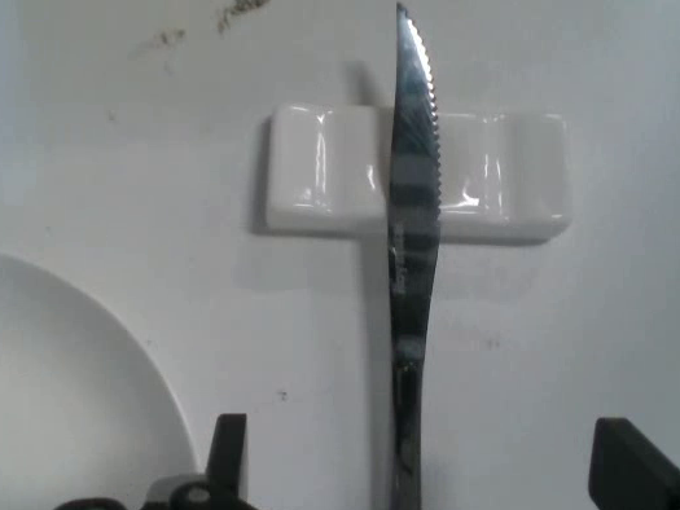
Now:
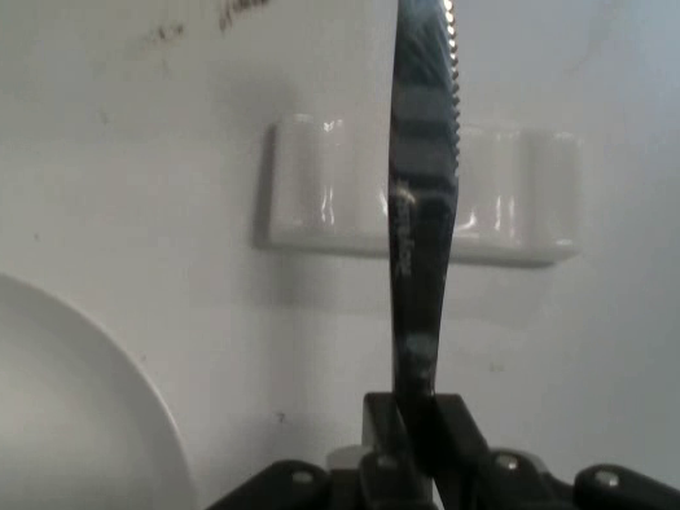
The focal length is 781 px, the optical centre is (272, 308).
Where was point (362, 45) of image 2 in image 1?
[353, 41]
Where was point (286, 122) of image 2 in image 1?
[281, 113]
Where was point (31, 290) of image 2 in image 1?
[42, 275]
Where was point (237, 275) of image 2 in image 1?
[239, 261]
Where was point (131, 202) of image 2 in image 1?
[137, 195]
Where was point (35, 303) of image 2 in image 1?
[46, 288]
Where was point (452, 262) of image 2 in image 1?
[447, 243]
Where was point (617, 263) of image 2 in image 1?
[610, 240]
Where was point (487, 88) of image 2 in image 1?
[476, 76]
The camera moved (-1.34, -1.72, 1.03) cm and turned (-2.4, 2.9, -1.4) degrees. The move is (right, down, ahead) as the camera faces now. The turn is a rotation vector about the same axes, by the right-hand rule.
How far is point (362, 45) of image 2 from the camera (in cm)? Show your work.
Match in image 1: (353, 41)
Lens distortion: small
With the camera's turn undone = (353, 41) rotated by (2.4, -2.9, 1.4) degrees = (321, 7)
Disparity in x = 321 - 362 = -41 px
Pixels from centre = 321 - 272 = 49 px
Depth = (focal length * move right - pixels from centre * move ahead) / disparity = (781 * (-1.34) - 49 * 1.03) / (-41) = (-1046.54 - 50.47) / (-41) = -1097.01 / (-41) = 26.8 cm
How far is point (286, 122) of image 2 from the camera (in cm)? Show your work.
Match in image 1: (281, 113)
Lens distortion: small
With the camera's turn undone = (281, 113) rotated by (2.4, -2.9, 1.4) degrees = (247, 78)
Disparity in y = 78 - 122 = -44 px
Pixels from centre = 78 - 308 = -230 px
Depth = (focal length * move down - pixels from centre * move ahead) / disparity = (781 * (-1.72) - (-230) * 1.03) / (-44) = (-1343.32 - (-236.9)) / (-44) = -1106.42 / (-44) = 25.1 cm
